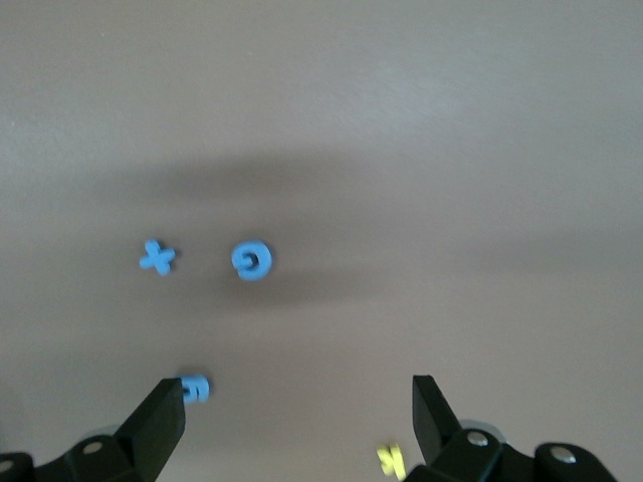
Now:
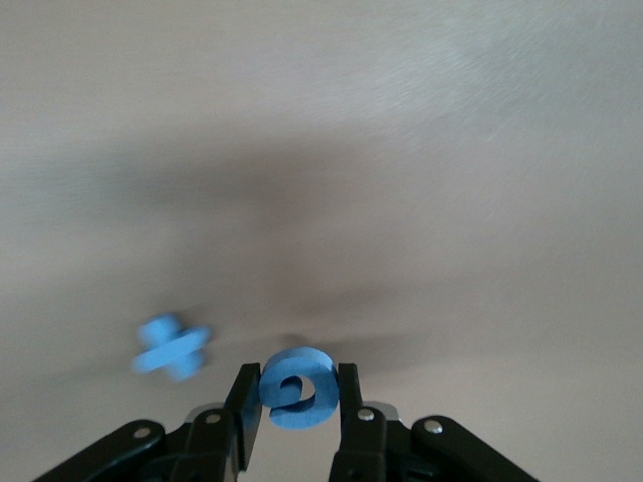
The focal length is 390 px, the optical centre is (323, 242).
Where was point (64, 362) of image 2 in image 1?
[98, 259]
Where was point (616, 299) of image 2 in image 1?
[394, 261]
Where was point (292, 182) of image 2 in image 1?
[227, 178]
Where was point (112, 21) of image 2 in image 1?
[148, 92]
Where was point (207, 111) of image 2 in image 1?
[188, 139]
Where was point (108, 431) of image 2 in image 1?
[115, 303]
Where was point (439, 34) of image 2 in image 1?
[303, 116]
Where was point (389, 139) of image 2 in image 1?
[276, 163]
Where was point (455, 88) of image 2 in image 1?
[310, 142]
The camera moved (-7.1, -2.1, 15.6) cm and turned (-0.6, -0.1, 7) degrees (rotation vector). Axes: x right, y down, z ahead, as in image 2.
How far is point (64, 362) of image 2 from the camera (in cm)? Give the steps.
Same point in image 1: (98, 259)
Lens distortion: small
Without the rotation = (98, 259) rotated by (0.6, 0.1, -7) degrees = (103, 282)
Disparity in y = 282 - 362 = -80 px
Pixels from centre = 282 - 242 = 40 px
Depth = (focal length × move down - pixels from centre × move ahead) / disparity = (390 × (-2.1) - 40 × 15.6) / (-80) = (-819 - 624) / (-80) = -1443 / (-80) = 18.0 cm
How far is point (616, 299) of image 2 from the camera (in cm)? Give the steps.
Same point in image 1: (394, 261)
Lens distortion: small
Without the rotation = (394, 261) rotated by (0.6, 0.1, -7) degrees = (396, 248)
Disparity in x = 396 - 616 = -220 px
Pixels from centre = 396 - 323 = 73 px
Depth = (focal length × move right - pixels from centre × move ahead) / disparity = (390 × (-7.1) - 73 × 15.6) / (-220) = (-2769 - 1138.8) / (-220) = -3907.8 / (-220) = 17.8 cm
